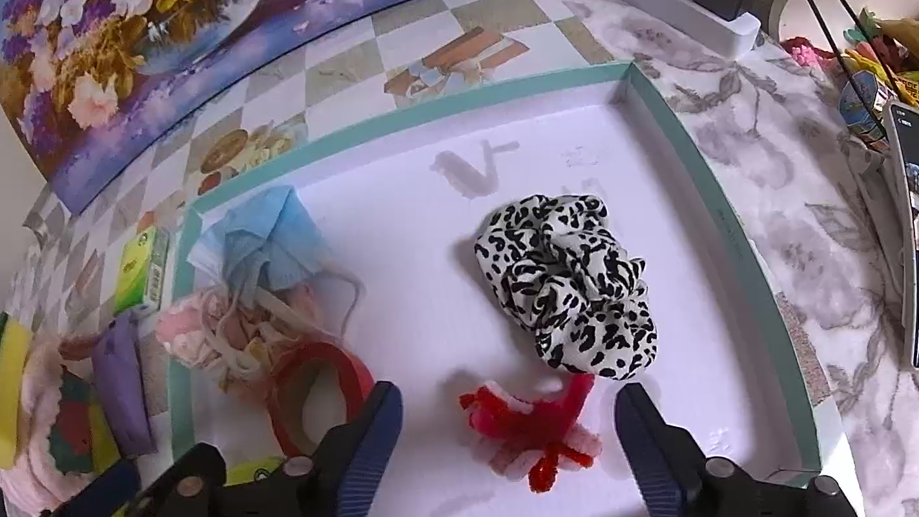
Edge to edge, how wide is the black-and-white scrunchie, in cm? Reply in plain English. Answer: That'd be about 5.1 cm.
